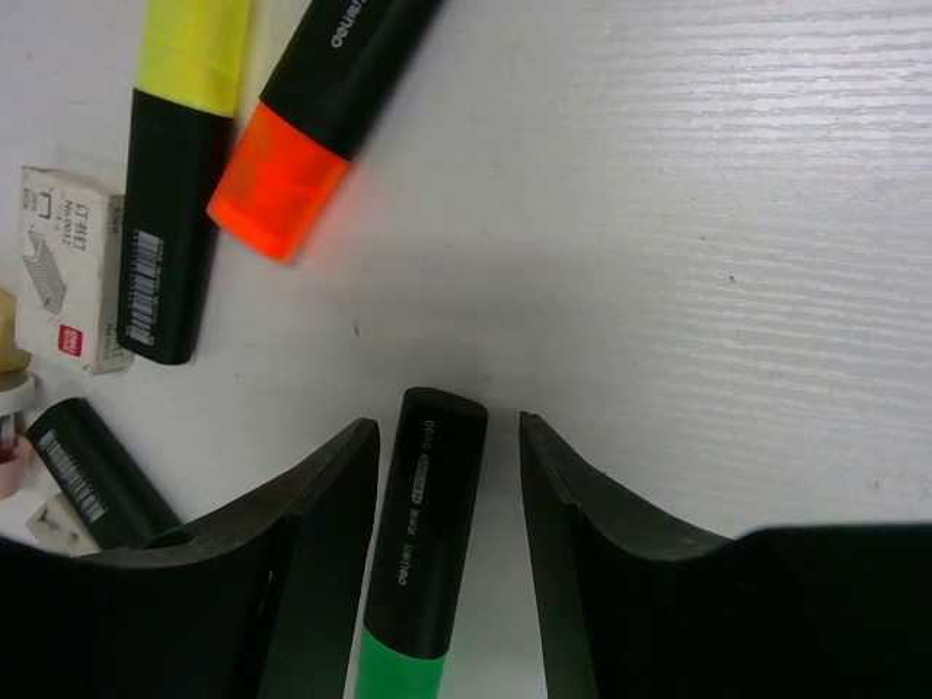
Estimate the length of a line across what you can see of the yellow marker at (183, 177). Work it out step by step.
Physical span: about 2.3 cm
Opposite edges: (129, 169), (216, 183)
Span in the image = sqrt((216 - 129)^2 + (183 - 169)^2) = 88 px
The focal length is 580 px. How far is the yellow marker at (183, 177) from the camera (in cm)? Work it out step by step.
Distance = focal length * physical span / span in the image = 580 * 2.3 / 88 = 15.2 cm
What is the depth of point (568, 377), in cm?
14.8
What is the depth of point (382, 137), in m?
0.147
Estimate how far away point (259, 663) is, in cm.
6.5
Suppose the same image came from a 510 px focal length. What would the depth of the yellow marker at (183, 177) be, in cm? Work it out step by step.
Distance = focal length * physical span / span in the image = 510 * 2.3 / 88 = 13.3 cm
